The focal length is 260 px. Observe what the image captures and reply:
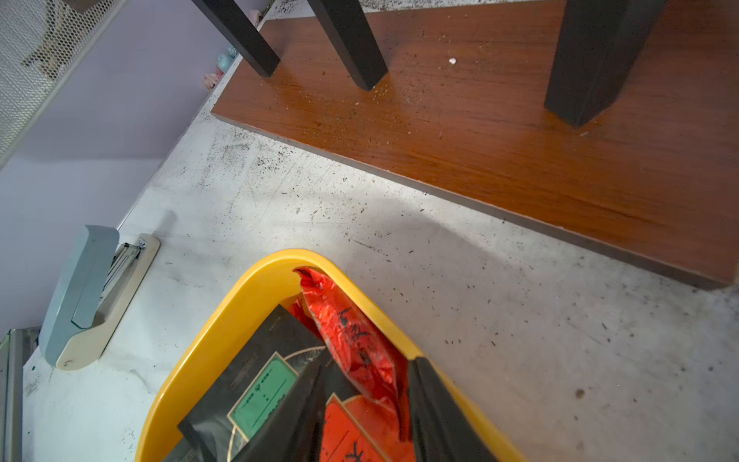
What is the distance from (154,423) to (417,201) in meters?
0.208

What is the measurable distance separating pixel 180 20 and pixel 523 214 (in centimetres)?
55.8

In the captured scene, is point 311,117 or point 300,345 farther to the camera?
point 311,117

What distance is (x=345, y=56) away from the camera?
209mm

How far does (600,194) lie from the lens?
5.25 inches

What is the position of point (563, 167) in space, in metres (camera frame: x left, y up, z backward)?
(-0.111, 0.030, -0.144)

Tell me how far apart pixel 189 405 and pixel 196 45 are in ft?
1.671

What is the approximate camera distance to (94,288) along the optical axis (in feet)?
0.944

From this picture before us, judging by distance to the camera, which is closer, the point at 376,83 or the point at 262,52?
the point at 376,83

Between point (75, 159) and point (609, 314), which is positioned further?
point (75, 159)

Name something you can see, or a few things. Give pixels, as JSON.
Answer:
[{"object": "red foil pouch", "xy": [343, 320]}]

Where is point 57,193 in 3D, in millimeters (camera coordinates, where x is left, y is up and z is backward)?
(479, 46, -402)

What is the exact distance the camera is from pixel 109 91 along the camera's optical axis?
0.393 m

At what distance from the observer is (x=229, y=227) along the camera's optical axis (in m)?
0.282

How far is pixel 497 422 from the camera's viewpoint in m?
0.134

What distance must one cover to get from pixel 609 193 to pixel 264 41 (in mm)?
338

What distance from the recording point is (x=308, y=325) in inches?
6.53

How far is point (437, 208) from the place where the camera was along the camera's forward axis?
0.186 m
